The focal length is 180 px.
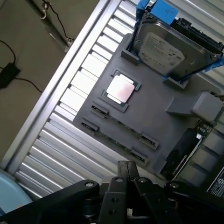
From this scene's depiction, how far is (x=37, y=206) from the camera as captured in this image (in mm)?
82

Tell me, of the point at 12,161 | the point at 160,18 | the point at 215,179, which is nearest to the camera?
the point at 160,18

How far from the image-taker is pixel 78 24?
1.20 metres

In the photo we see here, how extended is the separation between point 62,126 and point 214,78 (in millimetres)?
314

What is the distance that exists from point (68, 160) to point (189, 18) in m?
0.37

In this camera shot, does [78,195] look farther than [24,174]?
No

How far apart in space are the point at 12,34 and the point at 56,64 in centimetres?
36.2

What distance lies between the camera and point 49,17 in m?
0.57

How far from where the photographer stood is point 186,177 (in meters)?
0.37

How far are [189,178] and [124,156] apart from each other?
0.453ft

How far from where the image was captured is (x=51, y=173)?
368mm

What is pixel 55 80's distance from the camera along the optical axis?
362mm

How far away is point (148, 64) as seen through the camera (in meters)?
0.34

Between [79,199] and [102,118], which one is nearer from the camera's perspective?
[79,199]

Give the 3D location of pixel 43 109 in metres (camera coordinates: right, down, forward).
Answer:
(-0.138, -0.006, 0.369)

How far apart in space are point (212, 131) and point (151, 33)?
242 mm

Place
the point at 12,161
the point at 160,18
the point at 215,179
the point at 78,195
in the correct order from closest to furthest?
the point at 78,195
the point at 160,18
the point at 215,179
the point at 12,161

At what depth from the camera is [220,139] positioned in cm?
36.2

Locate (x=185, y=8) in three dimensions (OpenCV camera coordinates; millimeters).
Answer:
(142, -201, 356)

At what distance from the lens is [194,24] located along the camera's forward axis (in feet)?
1.17

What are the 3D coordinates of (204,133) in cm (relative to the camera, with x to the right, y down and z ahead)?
(14.4, 3.3, 28.5)

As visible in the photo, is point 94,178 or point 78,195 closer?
point 78,195

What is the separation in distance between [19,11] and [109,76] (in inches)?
47.56
